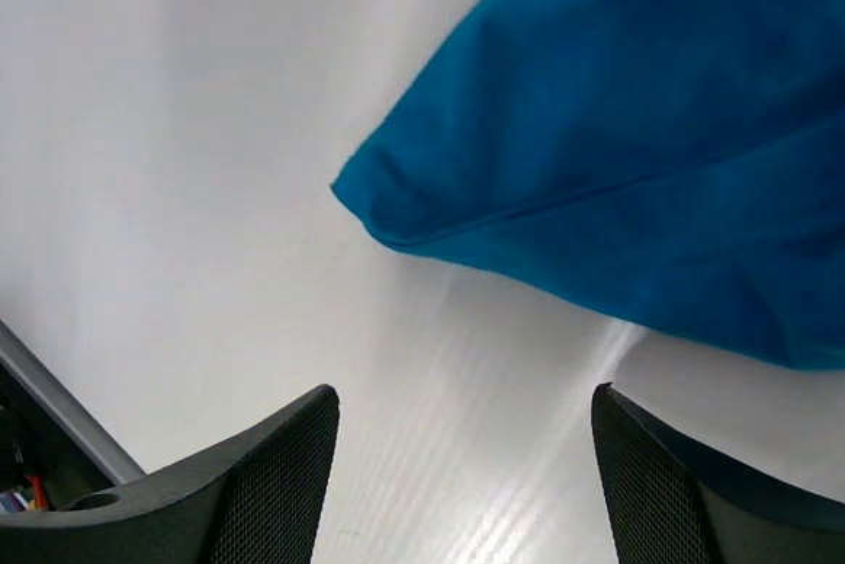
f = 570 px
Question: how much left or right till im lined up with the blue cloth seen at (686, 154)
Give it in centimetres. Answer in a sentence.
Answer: Compared with the fingertips, the blue cloth seen at (686, 154) sits off to the side by 5.2 centimetres right.

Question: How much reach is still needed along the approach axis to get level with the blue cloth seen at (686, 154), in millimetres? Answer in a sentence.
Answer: Projected onto the approach axis, the distance from the fingertips to the blue cloth seen at (686, 154) comes to 33 millimetres.

